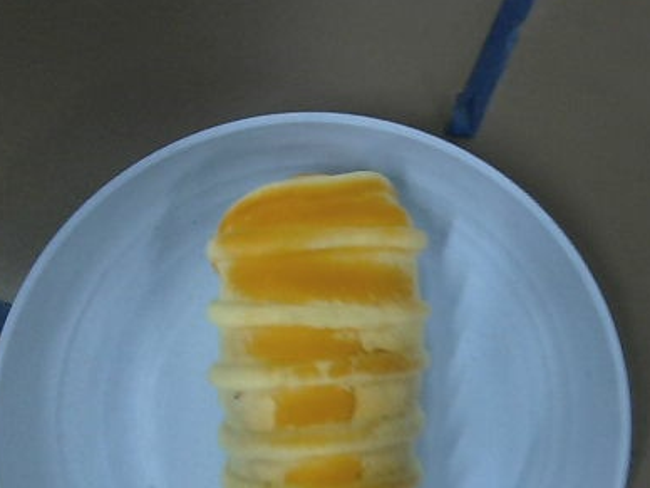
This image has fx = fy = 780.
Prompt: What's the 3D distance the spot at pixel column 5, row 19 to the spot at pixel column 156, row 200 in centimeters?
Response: 8.3 centimeters

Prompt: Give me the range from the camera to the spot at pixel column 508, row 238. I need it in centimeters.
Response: 24.8 centimeters

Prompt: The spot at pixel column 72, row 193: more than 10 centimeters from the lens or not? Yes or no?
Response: yes

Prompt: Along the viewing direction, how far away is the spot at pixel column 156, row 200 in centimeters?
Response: 25.4 centimeters

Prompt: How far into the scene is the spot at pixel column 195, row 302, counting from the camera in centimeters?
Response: 26.7 centimeters

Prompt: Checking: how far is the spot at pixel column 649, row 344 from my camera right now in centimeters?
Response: 26.0 centimeters

